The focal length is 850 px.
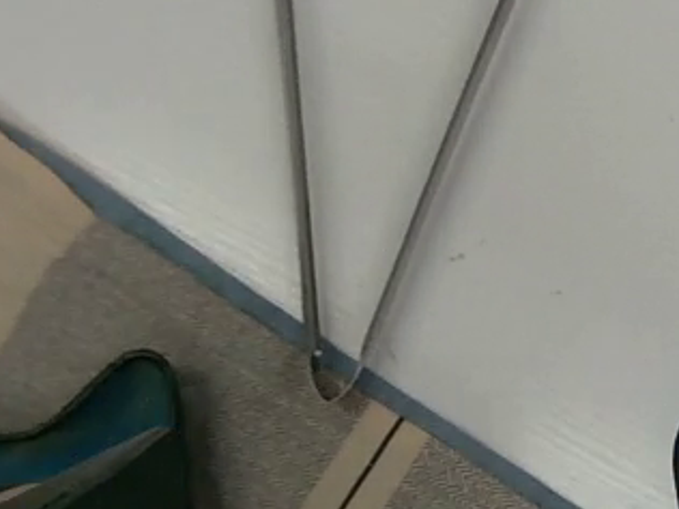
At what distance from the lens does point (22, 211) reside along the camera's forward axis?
1.240 feet

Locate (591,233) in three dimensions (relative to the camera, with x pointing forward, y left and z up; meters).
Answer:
(0.358, -0.109, 0.009)

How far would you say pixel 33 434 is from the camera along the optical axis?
1.083 ft

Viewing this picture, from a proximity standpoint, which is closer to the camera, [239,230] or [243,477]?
[243,477]

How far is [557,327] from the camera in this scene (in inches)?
13.82

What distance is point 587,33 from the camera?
37.7 cm

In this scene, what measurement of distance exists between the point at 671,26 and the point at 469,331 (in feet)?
0.54

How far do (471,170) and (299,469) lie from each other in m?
0.15

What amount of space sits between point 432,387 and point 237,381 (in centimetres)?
8.0

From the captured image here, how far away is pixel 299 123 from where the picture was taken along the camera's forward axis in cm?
38.2

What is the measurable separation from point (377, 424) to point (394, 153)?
0.385 ft

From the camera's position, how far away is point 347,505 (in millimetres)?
339

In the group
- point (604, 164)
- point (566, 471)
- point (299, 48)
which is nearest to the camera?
point (566, 471)

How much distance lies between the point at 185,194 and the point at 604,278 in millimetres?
184

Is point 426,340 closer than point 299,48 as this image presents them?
Yes

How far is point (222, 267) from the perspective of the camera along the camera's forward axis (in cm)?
37.2

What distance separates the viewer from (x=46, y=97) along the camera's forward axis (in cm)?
39.9

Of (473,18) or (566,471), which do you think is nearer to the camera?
(566,471)

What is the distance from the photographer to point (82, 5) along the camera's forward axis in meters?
0.41

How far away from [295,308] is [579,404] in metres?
0.13

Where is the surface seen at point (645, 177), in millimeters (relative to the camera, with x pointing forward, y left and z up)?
(360, -133, 34)

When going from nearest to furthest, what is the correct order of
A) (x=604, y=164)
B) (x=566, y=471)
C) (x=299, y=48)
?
(x=566, y=471)
(x=604, y=164)
(x=299, y=48)

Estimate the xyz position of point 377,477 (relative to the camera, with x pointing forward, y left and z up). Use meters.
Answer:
(0.340, -0.015, -0.091)
